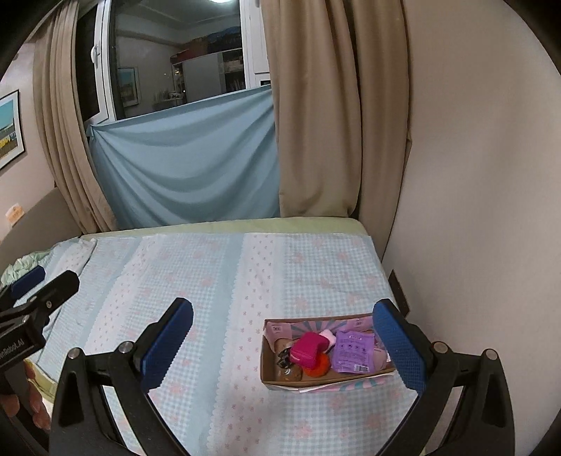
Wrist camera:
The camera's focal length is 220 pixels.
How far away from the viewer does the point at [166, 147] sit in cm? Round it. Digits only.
101

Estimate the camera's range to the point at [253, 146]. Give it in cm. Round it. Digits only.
105

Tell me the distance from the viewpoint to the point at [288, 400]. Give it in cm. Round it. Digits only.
44

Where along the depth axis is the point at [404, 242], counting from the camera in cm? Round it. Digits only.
87

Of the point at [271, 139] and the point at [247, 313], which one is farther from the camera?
point at [271, 139]

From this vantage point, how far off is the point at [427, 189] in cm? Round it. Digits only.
66

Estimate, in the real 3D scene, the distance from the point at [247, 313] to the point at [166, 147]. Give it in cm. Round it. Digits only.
100

